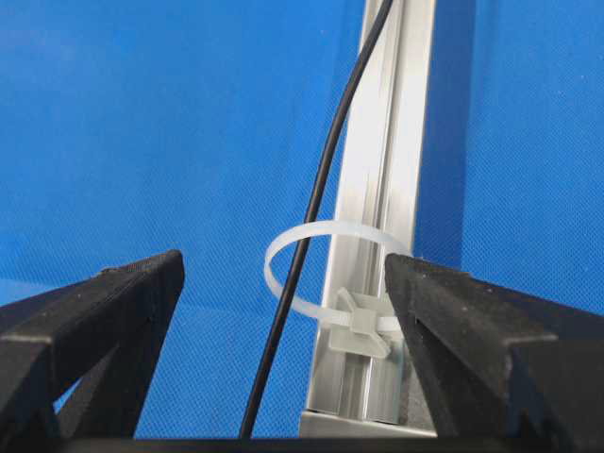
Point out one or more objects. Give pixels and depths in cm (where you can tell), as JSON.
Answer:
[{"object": "silver bar", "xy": [381, 160], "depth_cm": 22.3}, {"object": "wire", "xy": [320, 194]}]

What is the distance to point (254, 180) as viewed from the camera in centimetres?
25.6

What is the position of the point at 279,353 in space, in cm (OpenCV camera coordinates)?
(-0.7, 4.4, 22.7)

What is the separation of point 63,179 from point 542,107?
0.21m

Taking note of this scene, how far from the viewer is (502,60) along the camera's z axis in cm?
27.4

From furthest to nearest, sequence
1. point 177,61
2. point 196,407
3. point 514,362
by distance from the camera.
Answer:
point 177,61 > point 196,407 > point 514,362

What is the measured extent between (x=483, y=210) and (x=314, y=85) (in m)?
0.09

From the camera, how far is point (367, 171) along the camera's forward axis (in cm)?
22.2

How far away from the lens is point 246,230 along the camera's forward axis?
0.25 metres

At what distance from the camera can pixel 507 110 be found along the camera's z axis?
0.27m

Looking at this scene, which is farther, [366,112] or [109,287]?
[366,112]

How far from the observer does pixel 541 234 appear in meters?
0.24

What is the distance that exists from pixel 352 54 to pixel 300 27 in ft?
0.09

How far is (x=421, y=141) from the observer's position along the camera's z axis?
0.725ft

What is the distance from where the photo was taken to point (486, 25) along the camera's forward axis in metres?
0.28

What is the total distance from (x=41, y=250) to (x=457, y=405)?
185 millimetres

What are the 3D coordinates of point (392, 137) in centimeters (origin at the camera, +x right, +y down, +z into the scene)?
(3.5, -3.6, 22.6)

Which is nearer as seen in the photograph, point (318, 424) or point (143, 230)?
point (318, 424)
